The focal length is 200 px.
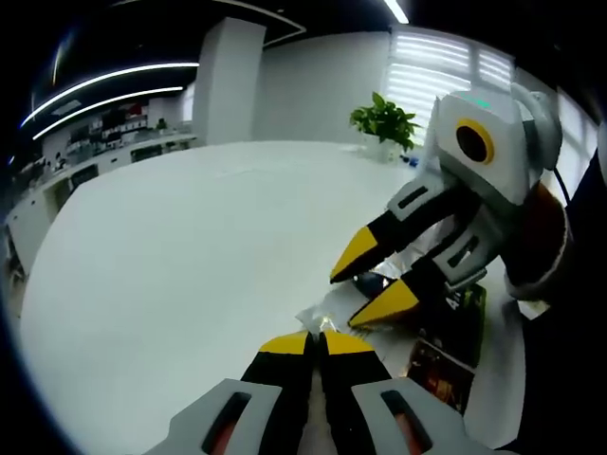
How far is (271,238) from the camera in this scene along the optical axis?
0.217 meters

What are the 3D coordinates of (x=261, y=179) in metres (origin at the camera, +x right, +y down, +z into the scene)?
(-0.106, -0.125, 0.393)

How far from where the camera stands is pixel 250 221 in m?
0.243

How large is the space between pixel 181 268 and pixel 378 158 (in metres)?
0.966

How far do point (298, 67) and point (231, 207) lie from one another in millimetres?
3361

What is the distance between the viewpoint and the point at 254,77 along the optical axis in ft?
6.673

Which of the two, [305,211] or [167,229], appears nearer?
[167,229]

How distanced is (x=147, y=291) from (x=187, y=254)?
59mm

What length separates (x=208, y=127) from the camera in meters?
1.999

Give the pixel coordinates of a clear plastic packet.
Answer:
(334, 310)

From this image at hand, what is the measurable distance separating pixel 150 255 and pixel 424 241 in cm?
33.8

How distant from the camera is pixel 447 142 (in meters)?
0.098

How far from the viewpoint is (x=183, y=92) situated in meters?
3.429

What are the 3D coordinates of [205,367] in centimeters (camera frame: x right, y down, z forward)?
(-6.5, 7.7, 9.0)

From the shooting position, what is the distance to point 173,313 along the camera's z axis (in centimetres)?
11.6

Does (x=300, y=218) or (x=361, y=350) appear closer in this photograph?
(x=361, y=350)

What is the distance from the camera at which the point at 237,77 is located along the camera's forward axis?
1.864 m

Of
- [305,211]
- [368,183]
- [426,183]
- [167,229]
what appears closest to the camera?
[426,183]

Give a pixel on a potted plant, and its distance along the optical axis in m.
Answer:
(383, 118), 0.826 m

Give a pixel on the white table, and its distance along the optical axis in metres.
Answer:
[179, 256], 0.168 metres
